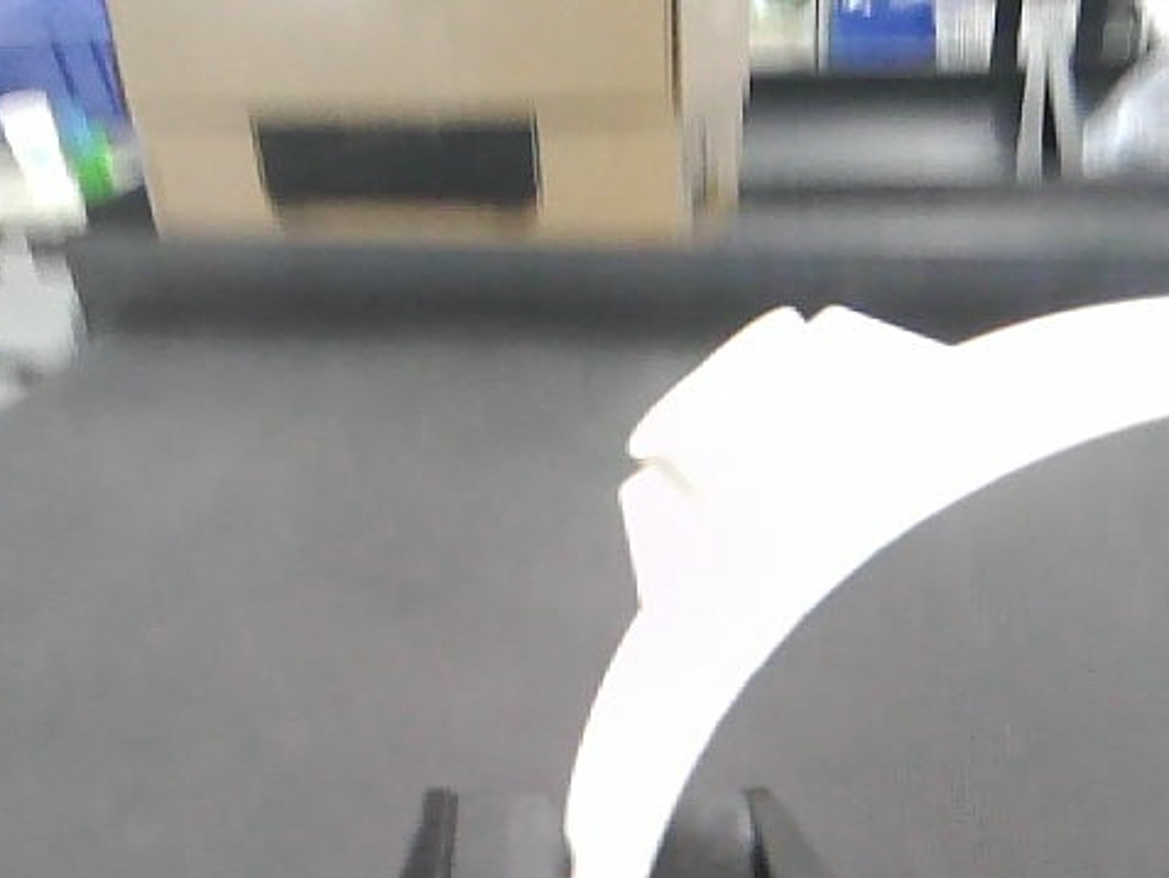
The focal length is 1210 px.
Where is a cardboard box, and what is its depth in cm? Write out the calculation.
Pixel: (469, 121)
Endpoints: (136, 120), (741, 120)
Apparent size = 741 - 136 = 605 px
Actual size ≈ 49.3 cm
Depth = focal length · actual size / apparent size = 1210 · 49.3 / 605 = 98.6 cm
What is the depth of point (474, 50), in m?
0.89
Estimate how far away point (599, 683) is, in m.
0.62
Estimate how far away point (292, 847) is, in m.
0.54
